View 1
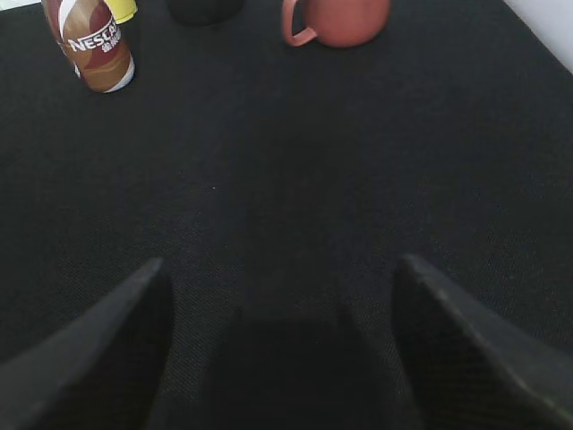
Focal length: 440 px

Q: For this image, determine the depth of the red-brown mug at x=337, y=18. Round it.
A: approx. 13 inches
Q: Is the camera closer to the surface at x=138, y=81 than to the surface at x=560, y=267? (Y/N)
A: N
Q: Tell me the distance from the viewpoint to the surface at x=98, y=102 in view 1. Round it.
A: approx. 14 inches
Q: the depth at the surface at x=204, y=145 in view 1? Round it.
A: approx. 12 inches
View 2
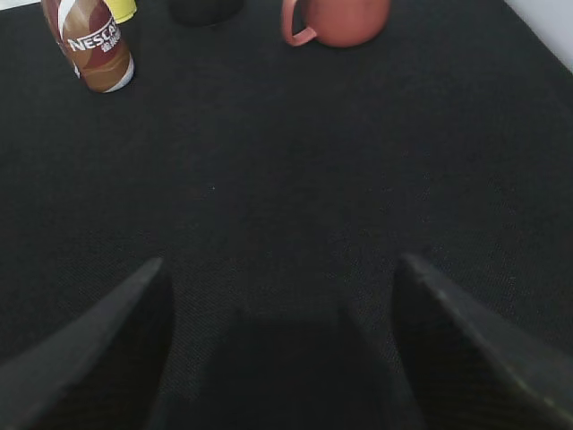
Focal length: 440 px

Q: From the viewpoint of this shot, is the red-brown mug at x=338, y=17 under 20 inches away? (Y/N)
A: Y
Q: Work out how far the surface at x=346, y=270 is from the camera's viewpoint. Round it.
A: approx. 9 inches
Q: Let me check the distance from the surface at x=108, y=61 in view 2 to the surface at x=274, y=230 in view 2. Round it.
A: approx. 7 inches
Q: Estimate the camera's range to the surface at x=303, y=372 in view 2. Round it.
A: approx. 8 inches
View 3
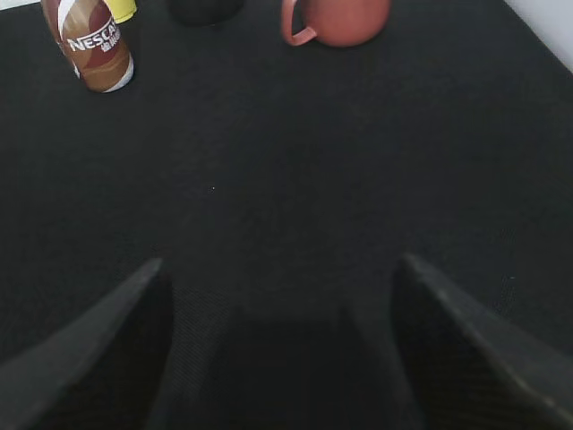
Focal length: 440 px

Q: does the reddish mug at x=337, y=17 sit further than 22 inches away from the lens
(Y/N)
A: N
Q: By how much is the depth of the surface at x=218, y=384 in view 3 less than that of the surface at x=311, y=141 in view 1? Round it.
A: 4 inches
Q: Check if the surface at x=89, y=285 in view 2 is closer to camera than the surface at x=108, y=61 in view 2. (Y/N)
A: Y
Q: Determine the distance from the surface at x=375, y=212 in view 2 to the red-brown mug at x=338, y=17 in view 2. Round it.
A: approx. 6 inches
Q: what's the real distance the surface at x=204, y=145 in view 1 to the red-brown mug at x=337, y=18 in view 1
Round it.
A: approx. 5 inches
